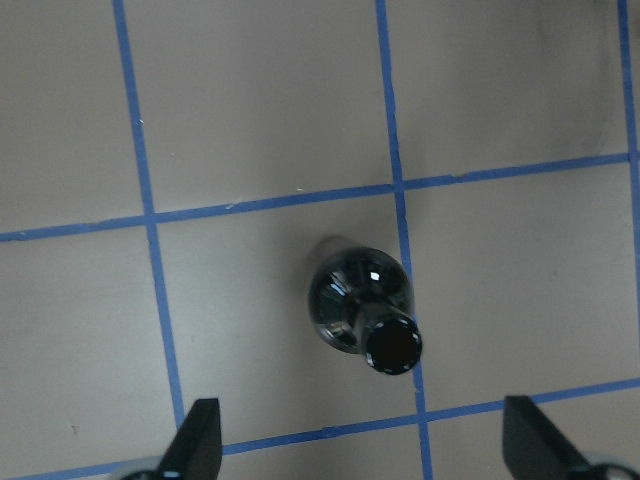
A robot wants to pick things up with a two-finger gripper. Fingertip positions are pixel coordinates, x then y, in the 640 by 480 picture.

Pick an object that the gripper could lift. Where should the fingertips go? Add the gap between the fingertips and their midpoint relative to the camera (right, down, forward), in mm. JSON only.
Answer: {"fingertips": [[344, 362], [414, 292]], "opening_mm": 55, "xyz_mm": [31, 49, 259]}

